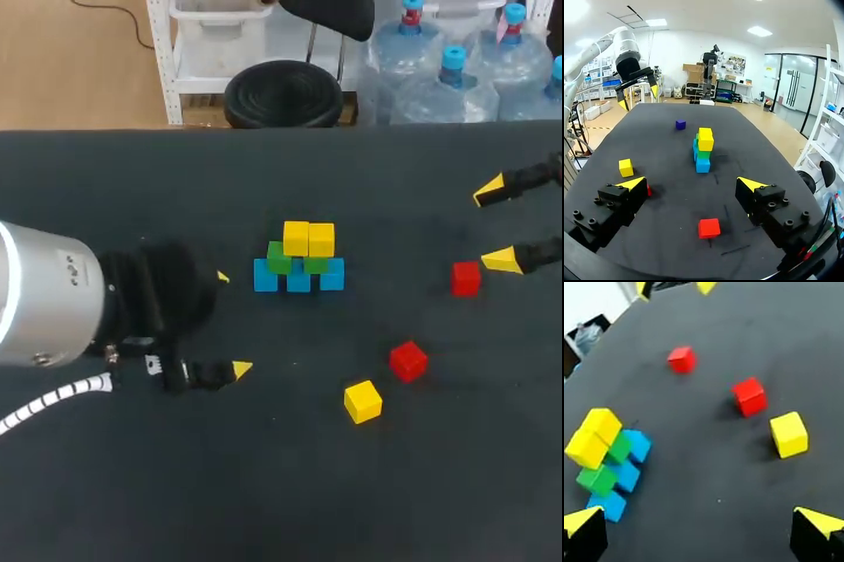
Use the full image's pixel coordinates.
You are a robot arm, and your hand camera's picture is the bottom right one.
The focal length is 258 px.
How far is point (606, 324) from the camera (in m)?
2.065
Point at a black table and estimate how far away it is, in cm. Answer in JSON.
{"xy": [831, 338], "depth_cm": 34.7}
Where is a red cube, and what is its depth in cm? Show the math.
Location: (750, 397)
Edges: (744, 380), (757, 414)
Size in pixels = √((757 − 744)² + (414 − 380)²) = 36 px
Physical size ≈ 4.3 cm
Depth = focal length × physical size / size in pixels = 258 × 4.3 / 36 = 30.8 cm
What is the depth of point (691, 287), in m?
0.684
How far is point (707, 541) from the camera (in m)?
0.230
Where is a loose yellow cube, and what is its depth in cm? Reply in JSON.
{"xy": [790, 432], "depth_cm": 23.9}
